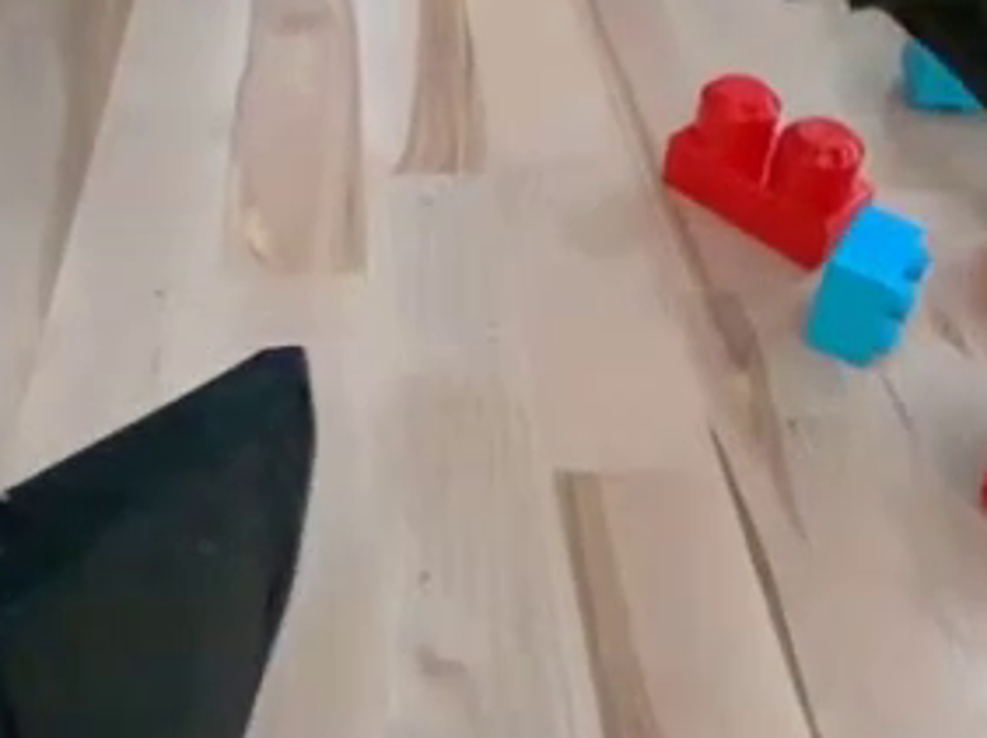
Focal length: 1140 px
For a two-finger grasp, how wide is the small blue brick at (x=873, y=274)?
approximately 2.8 cm
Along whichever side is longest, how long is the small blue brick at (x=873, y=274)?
approximately 4.5 cm
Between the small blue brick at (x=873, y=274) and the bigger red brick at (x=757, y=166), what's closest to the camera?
the small blue brick
